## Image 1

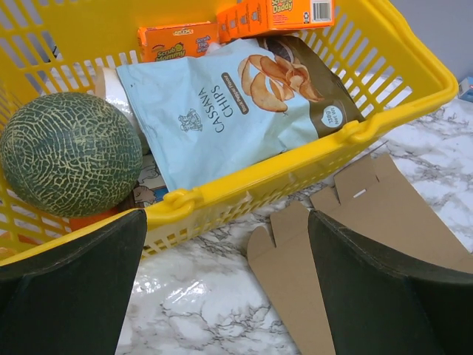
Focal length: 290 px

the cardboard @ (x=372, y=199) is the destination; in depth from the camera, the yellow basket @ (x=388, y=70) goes farther
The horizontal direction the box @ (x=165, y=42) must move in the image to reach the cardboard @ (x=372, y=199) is right.
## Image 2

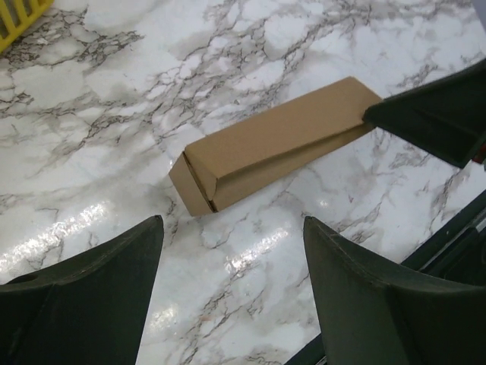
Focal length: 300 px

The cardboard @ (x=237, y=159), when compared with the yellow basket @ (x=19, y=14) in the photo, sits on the right.
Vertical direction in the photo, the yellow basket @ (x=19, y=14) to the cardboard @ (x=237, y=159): down.
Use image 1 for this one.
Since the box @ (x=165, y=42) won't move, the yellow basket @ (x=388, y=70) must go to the left in the image to meet it.
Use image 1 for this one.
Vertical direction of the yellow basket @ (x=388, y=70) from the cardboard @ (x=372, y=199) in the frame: up
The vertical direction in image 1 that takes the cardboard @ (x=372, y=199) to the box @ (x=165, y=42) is up.
